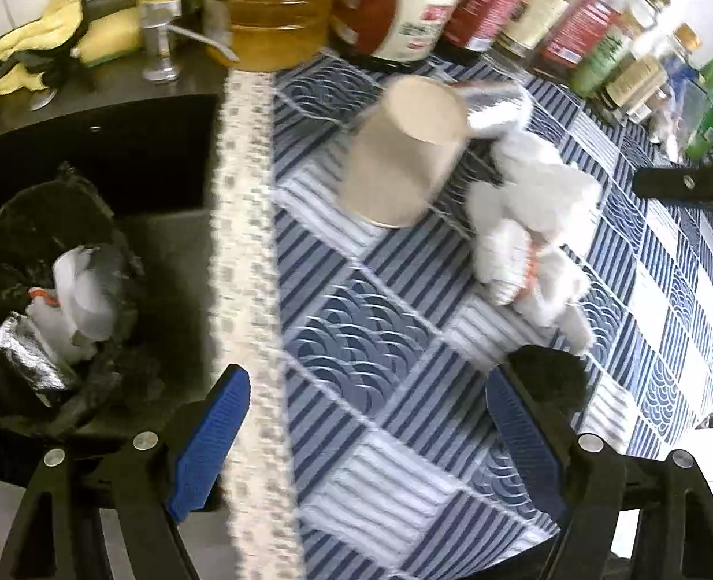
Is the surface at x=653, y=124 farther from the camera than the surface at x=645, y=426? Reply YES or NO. YES
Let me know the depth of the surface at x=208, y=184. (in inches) 8.6in
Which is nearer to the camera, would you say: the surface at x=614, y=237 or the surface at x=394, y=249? The surface at x=394, y=249
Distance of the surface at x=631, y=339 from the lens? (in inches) 10.7in
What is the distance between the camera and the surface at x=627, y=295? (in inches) 11.1in
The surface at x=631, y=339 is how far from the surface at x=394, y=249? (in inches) 10.1in
